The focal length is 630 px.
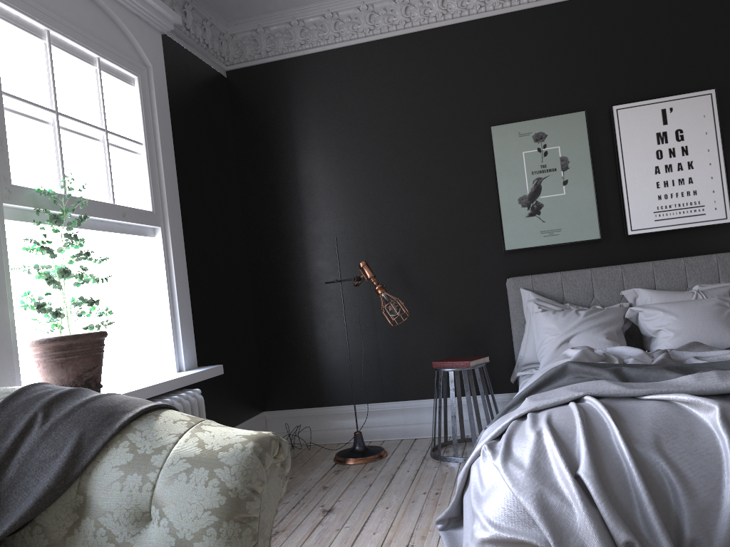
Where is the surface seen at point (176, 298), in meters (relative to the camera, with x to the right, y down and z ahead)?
(-1.29, 0.08, 4.31)

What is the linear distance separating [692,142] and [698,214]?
0.57m

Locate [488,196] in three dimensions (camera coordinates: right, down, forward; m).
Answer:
(1.05, -0.76, 5.38)

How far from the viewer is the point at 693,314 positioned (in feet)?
14.4

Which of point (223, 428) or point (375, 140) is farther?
point (375, 140)

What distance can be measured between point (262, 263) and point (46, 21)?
285cm

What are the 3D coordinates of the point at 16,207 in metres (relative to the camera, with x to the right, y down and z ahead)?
(-1.69, -0.38, 3.07)

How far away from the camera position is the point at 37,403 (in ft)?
5.65

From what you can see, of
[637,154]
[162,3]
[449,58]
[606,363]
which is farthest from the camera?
[449,58]

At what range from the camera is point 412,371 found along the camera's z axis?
218 inches

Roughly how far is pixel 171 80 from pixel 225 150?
0.94 metres

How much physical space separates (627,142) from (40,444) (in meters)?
4.80

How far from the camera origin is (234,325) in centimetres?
547

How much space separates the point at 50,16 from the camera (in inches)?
134

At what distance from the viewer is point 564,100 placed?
17.2ft

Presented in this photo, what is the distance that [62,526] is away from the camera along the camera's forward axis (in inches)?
63.1

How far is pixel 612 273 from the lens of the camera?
5.01 m

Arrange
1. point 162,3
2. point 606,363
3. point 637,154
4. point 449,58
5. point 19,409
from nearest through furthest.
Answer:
point 19,409 < point 606,363 < point 162,3 < point 637,154 < point 449,58

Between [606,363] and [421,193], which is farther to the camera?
[421,193]

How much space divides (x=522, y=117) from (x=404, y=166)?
3.52 feet

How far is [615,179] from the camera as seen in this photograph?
515cm

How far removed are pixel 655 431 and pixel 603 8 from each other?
12.8 ft

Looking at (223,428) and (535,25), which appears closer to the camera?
(223,428)
